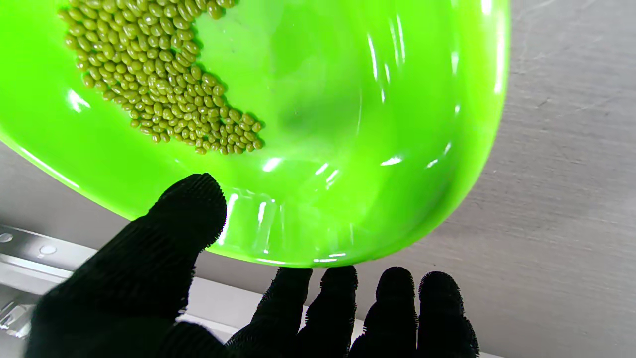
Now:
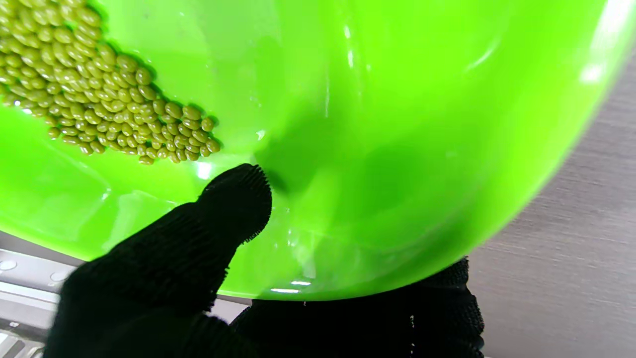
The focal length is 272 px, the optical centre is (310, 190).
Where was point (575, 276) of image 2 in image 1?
[573, 259]
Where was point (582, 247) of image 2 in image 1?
[575, 227]
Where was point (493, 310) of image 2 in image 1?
[499, 298]
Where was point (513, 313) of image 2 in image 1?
[518, 301]
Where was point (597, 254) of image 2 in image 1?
[590, 234]
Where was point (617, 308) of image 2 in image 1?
[620, 296]
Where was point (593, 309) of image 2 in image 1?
[596, 296]
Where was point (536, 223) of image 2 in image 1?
[529, 202]
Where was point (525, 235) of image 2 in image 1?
[521, 214]
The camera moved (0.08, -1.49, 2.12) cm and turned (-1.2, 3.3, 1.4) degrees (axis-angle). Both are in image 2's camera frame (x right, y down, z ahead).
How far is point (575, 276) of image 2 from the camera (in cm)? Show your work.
Match in image 1: (573, 259)
Lens distortion: small
Corrected for the turn = (573, 259) rotated by (1.2, -3.3, -1.4) degrees = (545, 244)
Parallax in y = 244 - 276 = -32 px
Pixels from centre = 244 - 190 = 54 px
Depth = (focal length * move down - pixels from centre * move ahead) / parallax = (272 * (-1.49) - 54 * 2.12) / (-32) = (-405.28 - 114.48) / (-32) = -519.76 / (-32) = 16.2 cm
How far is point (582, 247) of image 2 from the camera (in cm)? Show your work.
Match in image 1: (575, 227)
Lens distortion: small
Corrected for the turn = (575, 227) rotated by (1.2, -3.3, -1.4) degrees = (546, 214)
Parallax in x = 546 - 582 = -36 px
Pixels from centre = 546 - 310 = 236 px
Depth = (focal length * move right - pixels from centre * move ahead) / parallax = (272 * 0.08 - 236 * 2.12) / (-36) = (21.76 - 500.32) / (-36) = -478.56 / (-36) = 13.3 cm
